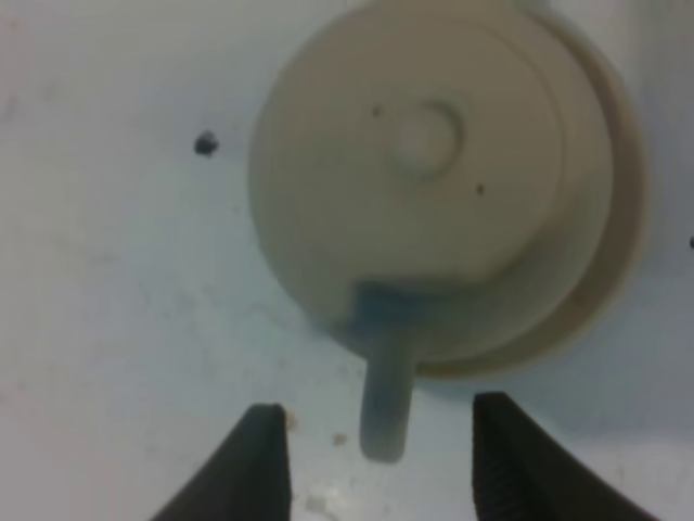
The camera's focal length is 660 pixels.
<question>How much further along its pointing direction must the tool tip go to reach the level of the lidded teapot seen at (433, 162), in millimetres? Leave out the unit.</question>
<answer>29</answer>
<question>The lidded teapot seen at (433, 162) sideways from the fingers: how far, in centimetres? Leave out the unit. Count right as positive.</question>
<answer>+1.5</answer>
